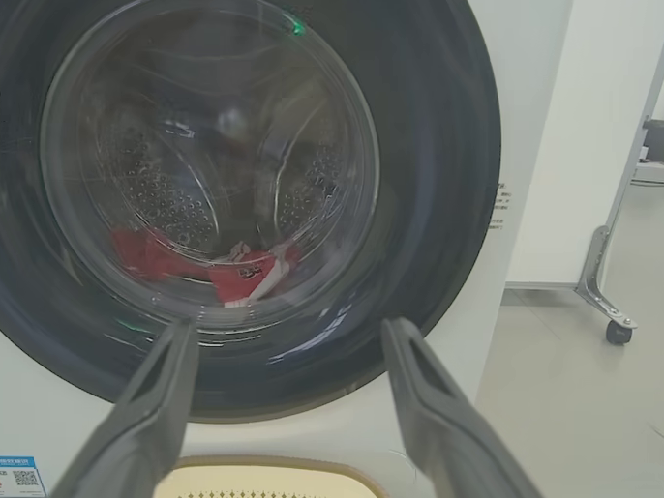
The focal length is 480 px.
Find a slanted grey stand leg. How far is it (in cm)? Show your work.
Position in the image: (618, 331)
Endpoints: (589, 248), (616, 344)
Apparent span = √((616 - 589)² + (344 - 248)²) = 100 px
Actual span ≈ 22.7 cm
Depth = focal length × actual span / apparent span = 480 × 22.7 / 100 = 109.0 cm
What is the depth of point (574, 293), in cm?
126.0
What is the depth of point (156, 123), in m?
0.444
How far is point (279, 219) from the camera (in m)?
0.493
